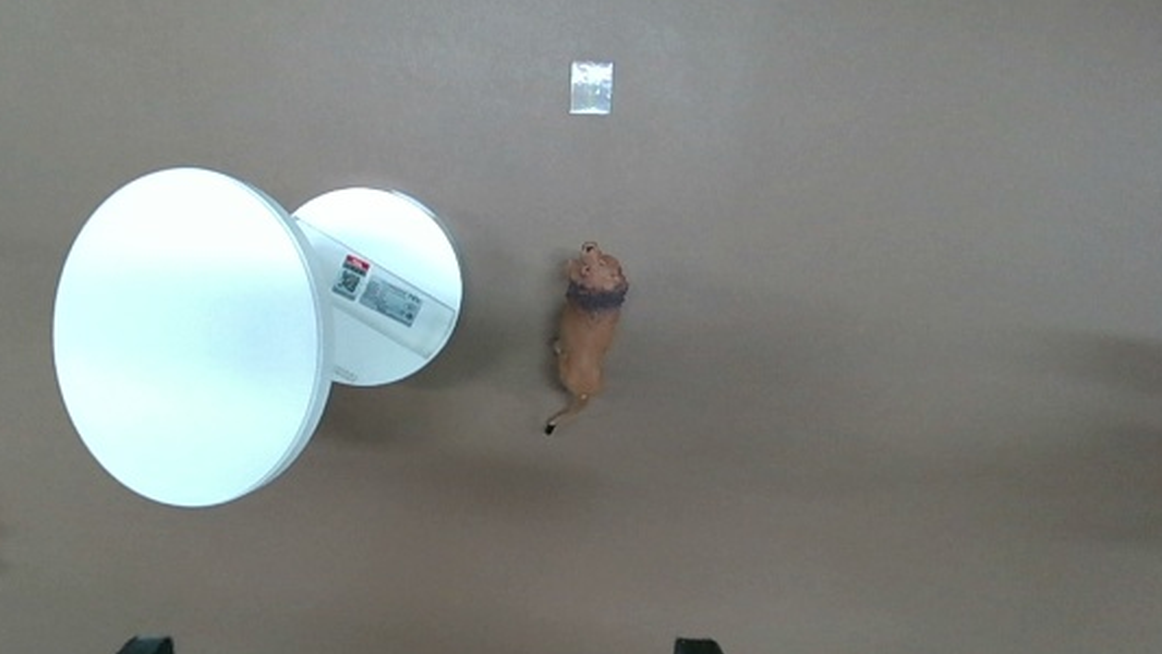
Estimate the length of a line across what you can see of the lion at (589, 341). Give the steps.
Physical size ≈ 3.3 cm
Opposite edges: (555, 335), (611, 345)
Apparent size = √((611 - 555)² + (345 - 335)²) = 57 px
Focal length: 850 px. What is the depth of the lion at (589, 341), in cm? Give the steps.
Depth = focal length × physical size / apparent size = 850 × 3.3 / 57 = 49.2 cm
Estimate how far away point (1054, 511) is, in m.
0.55
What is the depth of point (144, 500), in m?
0.56
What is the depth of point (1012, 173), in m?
0.51
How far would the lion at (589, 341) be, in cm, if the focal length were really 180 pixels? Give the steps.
Depth = focal length × physical size / apparent size = 180 × 3.3 / 57 = 10.4 cm
